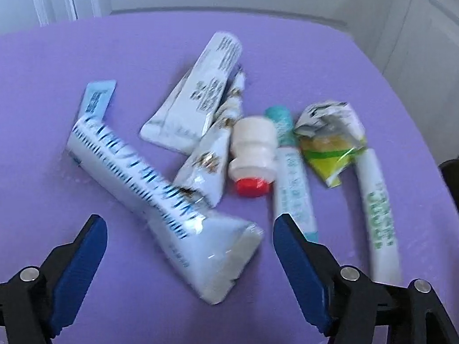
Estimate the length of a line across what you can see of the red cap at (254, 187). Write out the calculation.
Real size ≈ 1.8 cm
Endpoints: (235, 187), (270, 187)
Size in pixels = 270 - 235 = 35 px
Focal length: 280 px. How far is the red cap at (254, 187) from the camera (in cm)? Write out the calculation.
Depth = focal length × real size / size in pixels = 280 × 1.8 / 35 = 14.4 cm
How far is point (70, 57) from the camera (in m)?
0.24
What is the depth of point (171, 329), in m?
0.10
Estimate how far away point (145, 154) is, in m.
0.17
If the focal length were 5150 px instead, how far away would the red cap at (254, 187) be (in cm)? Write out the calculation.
Depth = focal length × real size / size in pixels = 5150 × 1.8 / 35 = 264.9 cm
